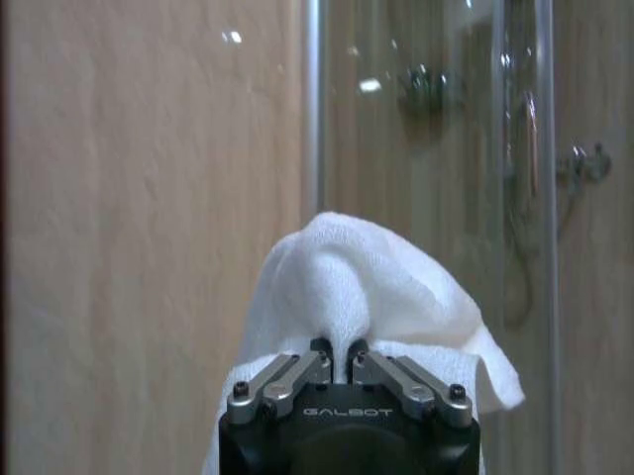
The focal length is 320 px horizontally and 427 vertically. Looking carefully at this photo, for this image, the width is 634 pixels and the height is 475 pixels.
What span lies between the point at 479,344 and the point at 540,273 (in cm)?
42.5

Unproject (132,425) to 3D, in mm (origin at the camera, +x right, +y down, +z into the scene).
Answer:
(-244, 181, 415)

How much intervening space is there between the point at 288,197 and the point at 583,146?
2.025 feet

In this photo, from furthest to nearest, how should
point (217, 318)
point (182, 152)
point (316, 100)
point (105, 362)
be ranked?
1. point (316, 100)
2. point (217, 318)
3. point (182, 152)
4. point (105, 362)

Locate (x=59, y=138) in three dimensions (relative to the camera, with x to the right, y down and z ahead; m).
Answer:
(-0.286, -0.083, 0.352)

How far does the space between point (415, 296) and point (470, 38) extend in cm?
52.9

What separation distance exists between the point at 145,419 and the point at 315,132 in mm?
524

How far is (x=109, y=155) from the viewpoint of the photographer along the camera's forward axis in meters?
0.394

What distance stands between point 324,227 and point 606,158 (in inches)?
28.83

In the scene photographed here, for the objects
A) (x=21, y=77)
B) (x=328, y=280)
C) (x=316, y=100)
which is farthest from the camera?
(x=316, y=100)

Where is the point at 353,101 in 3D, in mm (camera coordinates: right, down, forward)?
(73, -229, 710)

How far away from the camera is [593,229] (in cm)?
67.5

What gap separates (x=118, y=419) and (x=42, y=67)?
31.5 cm

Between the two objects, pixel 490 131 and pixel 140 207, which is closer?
pixel 140 207

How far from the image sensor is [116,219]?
400 millimetres

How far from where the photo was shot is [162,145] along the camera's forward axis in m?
0.451

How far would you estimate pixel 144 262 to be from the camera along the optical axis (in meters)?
0.428

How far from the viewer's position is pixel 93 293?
1.243ft

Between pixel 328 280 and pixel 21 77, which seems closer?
pixel 328 280

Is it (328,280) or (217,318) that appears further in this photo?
(217,318)

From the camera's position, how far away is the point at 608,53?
2.102 feet

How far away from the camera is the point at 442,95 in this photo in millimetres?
608

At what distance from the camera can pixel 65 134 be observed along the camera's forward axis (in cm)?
35.7
